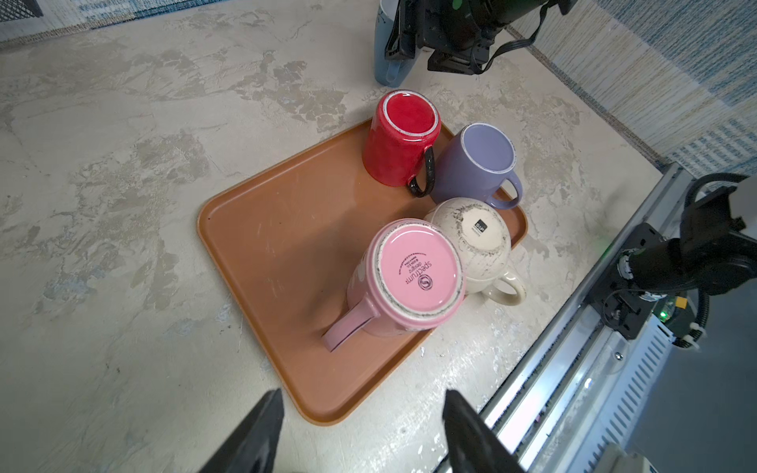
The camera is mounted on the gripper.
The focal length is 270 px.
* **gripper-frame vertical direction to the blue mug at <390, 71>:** up
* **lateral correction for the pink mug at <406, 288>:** right
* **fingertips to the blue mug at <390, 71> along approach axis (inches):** 16.8
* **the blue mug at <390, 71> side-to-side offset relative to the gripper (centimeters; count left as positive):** -5.0
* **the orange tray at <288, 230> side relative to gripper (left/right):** left
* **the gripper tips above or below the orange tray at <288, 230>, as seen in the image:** below
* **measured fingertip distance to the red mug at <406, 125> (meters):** 0.286
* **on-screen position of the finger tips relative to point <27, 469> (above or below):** above
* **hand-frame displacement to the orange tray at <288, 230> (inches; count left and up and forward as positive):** 3.5, -2.4, 9.1
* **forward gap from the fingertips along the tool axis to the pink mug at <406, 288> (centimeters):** 10.4
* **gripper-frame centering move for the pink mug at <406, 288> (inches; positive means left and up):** -1.4, -1.8
